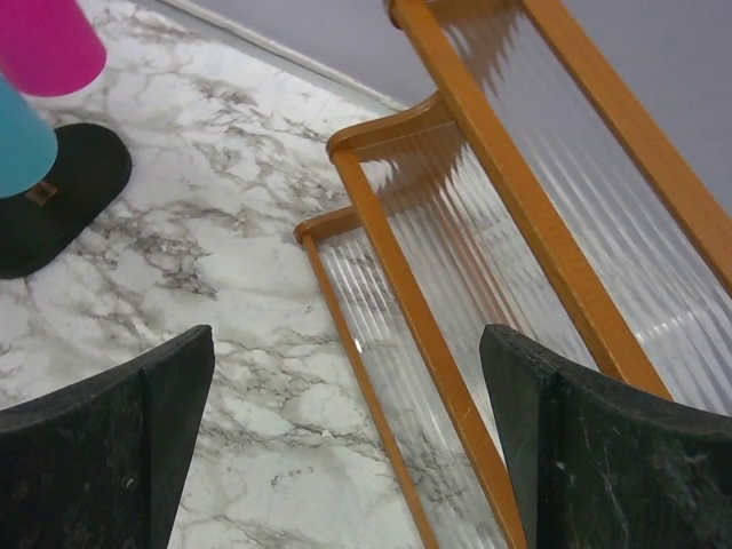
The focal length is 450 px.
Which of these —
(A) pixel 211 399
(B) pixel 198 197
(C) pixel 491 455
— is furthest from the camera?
(B) pixel 198 197

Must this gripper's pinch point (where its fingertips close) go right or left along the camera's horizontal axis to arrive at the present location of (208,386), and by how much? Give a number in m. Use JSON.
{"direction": "left", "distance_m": 0.045}

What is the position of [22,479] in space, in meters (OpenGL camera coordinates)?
(-0.050, -0.029, -0.064)

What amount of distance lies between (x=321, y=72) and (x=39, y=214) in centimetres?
40.2

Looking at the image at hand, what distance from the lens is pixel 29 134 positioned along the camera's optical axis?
331 millimetres

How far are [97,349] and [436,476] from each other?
376mm

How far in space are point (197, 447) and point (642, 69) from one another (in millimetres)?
586

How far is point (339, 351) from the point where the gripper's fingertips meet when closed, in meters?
0.35

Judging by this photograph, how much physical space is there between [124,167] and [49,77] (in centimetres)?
18.5

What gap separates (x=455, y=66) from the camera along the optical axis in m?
0.26

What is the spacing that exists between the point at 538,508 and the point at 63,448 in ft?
0.32

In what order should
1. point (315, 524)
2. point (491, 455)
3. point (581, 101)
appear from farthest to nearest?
point (315, 524) → point (491, 455) → point (581, 101)

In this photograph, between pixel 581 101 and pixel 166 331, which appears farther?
pixel 166 331

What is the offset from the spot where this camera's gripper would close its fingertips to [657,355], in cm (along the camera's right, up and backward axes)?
(14.7, -2.0, -6.7)

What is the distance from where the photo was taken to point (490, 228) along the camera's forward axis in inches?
21.97

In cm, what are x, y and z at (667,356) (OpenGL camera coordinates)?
(14.9, -4.0, -22.1)

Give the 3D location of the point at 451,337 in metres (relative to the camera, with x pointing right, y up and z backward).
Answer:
(0.092, -0.068, -0.502)

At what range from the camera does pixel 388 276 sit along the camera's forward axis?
35.6 centimetres

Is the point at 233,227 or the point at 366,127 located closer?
the point at 366,127

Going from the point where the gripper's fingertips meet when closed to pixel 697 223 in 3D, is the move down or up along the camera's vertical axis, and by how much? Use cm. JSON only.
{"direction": "up", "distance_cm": 4.6}

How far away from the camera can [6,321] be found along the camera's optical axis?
476 millimetres

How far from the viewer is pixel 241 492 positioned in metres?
0.43

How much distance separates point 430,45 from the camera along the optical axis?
266mm

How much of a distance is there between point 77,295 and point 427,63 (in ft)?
1.47

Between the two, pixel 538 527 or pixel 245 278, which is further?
pixel 245 278

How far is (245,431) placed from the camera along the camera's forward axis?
0.45 meters

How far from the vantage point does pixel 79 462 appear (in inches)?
3.04
